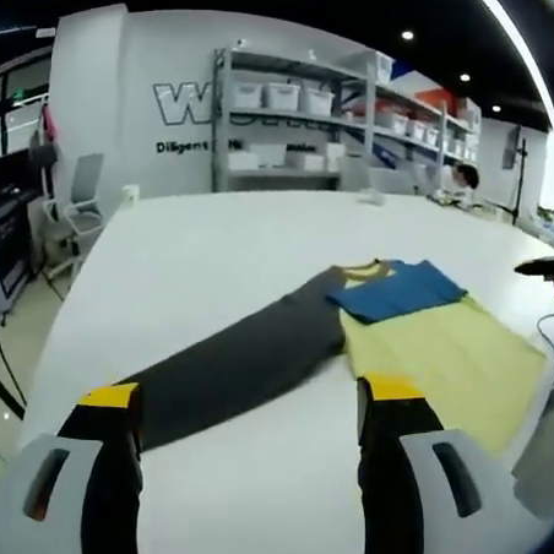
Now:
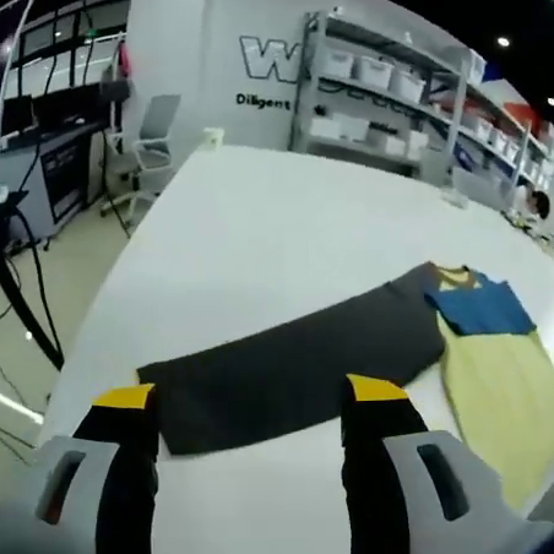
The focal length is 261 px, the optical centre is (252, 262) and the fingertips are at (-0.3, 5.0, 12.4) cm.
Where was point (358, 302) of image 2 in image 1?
[253, 318]
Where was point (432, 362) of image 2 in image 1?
[332, 355]
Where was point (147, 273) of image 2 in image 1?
[87, 322]
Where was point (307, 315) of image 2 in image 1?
[207, 338]
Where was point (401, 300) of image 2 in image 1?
[298, 308]
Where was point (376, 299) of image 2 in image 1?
[272, 313]
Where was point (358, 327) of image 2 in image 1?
[253, 340]
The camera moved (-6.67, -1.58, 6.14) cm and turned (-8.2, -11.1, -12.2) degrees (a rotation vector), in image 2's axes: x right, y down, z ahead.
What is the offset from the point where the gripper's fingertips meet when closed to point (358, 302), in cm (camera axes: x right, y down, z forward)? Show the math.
Same point in image 1: (253, 318)
Lens distortion: too large to triangulate
Depth ≈ 29.6 cm
Right of the camera ≈ 13.0 cm
Down from the camera ≈ 4.8 cm
From the fingertips = (right, down, depth) - fingertips = (13.0, 4.8, 29.6) - (-0.3, 5.0, 12.4) = (13.3, -0.2, 17.2) cm
If I closed now, would that point be between the fingertips? no
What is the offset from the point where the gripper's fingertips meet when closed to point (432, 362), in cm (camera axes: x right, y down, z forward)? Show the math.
Same point in image 1: (332, 355)
Lens distortion: too large to triangulate
Depth ≈ 22.5 cm
Right of the camera ≈ 20.2 cm
Down from the camera ≈ 11.2 cm
From the fingertips = (right, down, depth) - fingertips = (20.2, 11.2, 22.5) - (-0.3, 5.0, 12.4) = (20.5, 6.2, 10.1) cm
If I closed now, would that point be between the fingertips? no
